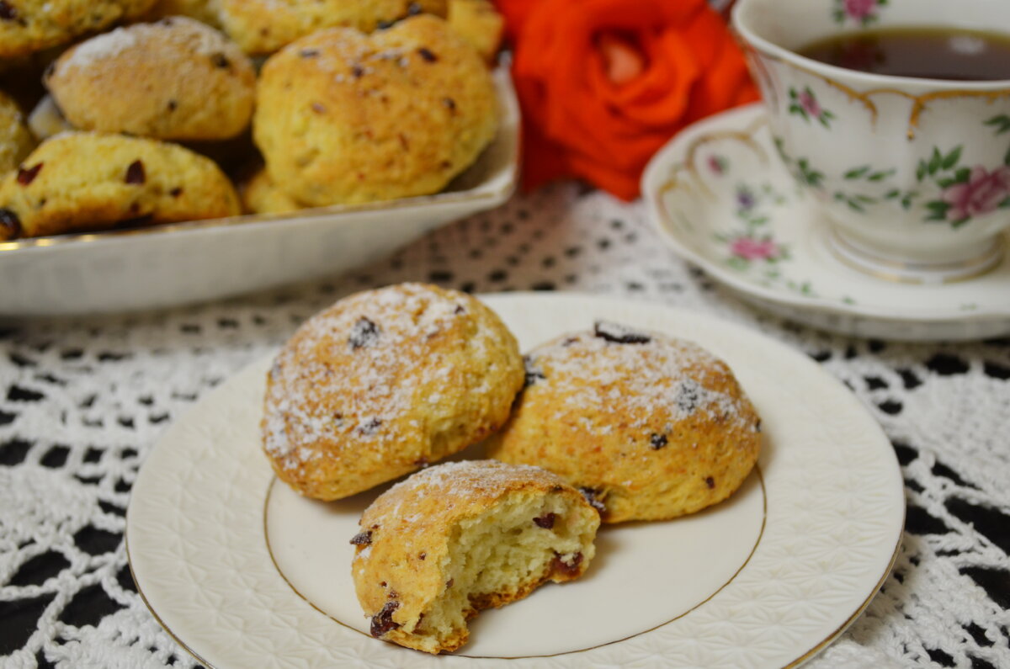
Width-wise, the scone at (633, 423) comes in at 2.3 inches.
The broken scone half sits 11.8 inches from the camera.
The longest side of the broken scone half is approximately 2.1 inches.
The scone at (633, 423) is at a depth of 12.7 inches.
